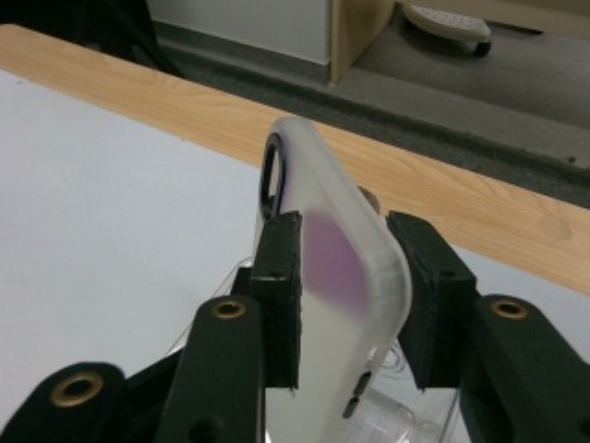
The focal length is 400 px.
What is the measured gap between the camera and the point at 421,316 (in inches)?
3.12

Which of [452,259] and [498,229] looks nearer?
[452,259]

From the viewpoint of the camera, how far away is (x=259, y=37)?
4.883ft

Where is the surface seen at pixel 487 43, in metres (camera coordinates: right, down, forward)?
(0.746, -0.688, 1.511)

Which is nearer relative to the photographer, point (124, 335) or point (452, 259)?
point (452, 259)

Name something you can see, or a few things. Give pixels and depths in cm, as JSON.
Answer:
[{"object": "case", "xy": [334, 277], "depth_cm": 9.7}]

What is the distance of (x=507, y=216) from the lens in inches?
11.70

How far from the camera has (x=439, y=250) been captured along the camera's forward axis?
0.275 ft

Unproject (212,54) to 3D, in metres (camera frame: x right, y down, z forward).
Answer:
(-0.331, -0.678, 1.632)

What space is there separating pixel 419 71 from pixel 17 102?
1.423 metres

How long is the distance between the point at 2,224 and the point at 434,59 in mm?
1606

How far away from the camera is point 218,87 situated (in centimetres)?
151.0

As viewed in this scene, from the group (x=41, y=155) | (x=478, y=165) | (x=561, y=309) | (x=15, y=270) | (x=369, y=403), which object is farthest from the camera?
(x=478, y=165)

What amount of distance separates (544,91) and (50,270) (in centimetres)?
163.6

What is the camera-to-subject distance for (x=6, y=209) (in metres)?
0.299

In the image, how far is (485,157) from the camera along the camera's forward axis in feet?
4.004

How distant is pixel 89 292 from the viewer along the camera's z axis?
25.1 cm
